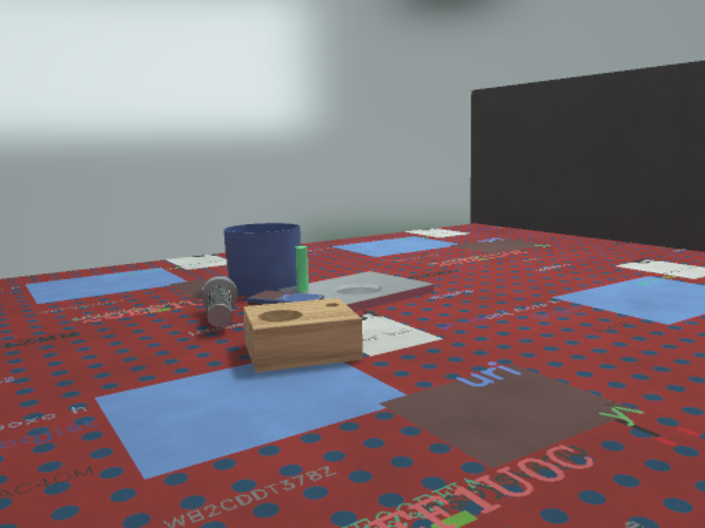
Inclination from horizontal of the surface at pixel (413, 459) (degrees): 0°
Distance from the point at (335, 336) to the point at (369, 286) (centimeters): 20 centimeters
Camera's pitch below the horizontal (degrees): 11°
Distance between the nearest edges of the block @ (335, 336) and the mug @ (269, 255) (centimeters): 14 centimeters
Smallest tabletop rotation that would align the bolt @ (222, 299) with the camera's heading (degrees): 11°
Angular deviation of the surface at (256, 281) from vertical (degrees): 5°
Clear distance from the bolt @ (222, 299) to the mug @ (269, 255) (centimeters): 4 centimeters
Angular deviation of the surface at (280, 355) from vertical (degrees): 0°
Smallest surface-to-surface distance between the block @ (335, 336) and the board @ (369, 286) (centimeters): 5 centimeters
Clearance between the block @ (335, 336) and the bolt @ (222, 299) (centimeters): 3 centimeters
